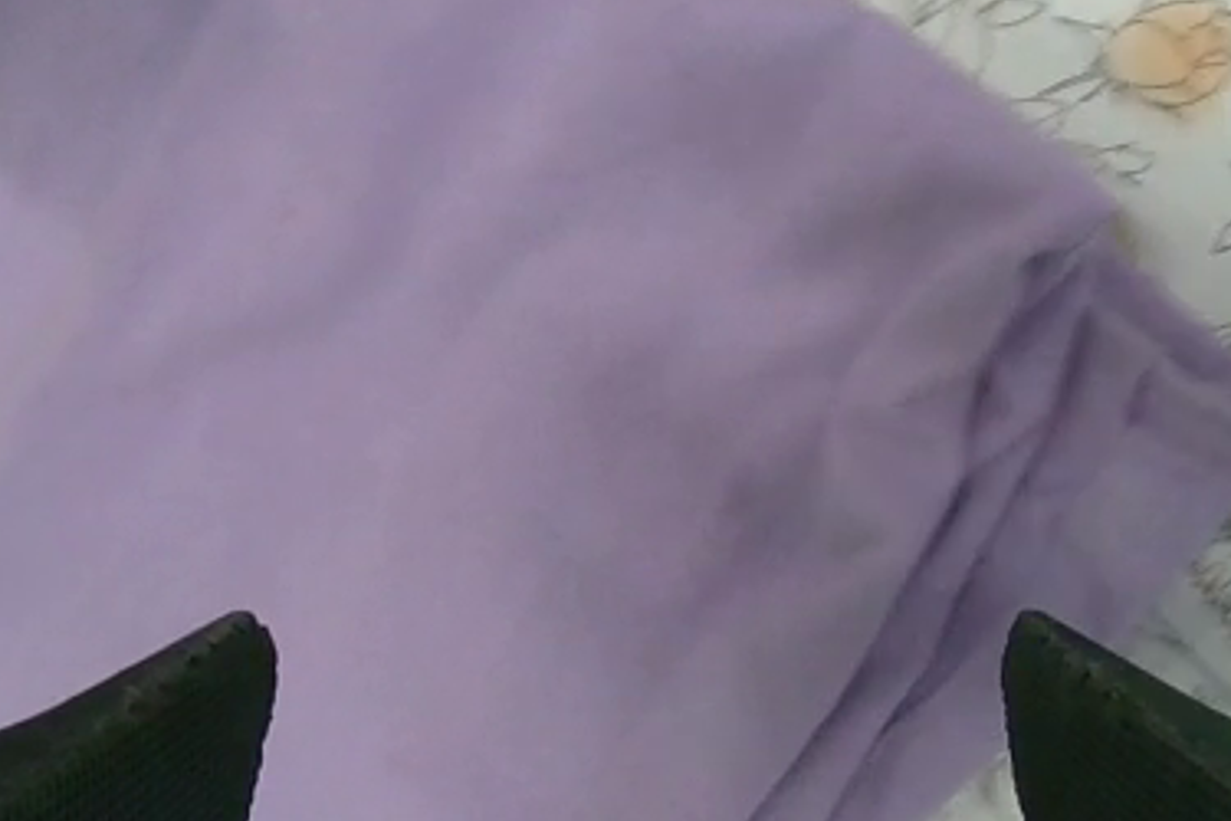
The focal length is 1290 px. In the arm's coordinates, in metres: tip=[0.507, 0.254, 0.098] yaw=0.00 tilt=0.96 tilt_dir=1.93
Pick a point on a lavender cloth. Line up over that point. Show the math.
Lavender cloth: pixel (480, 280)
Where the gripper would land: (806, 600)
Offset right in the picture ≈ -0.062 m
Offset up in the picture ≈ 0.054 m
Picture right, in the arm's axes = (cos(yaw), sin(yaw)) = (cos(0.00), sin(0.00)) = (1.000, 0.000)
Picture up, in the arm's axes = (-sin(yaw), cos(yaw)) = (0.000, 1.000)
Move = offset right * picture right + offset up * picture up = -0.062 * (1.000, 0.000) + 0.054 * (0.000, 1.000) = (-0.062, 0.054) m
Target = tip + move = (0.507, 0.254) + (-0.062, 0.054) = (0.445, 0.308) m
Length of the move = sqrt((-0.062)^2 + 0.054^2) = 0.082 m
Already lined up (within 0.02 m)? 0.082 >= 0.02, so no
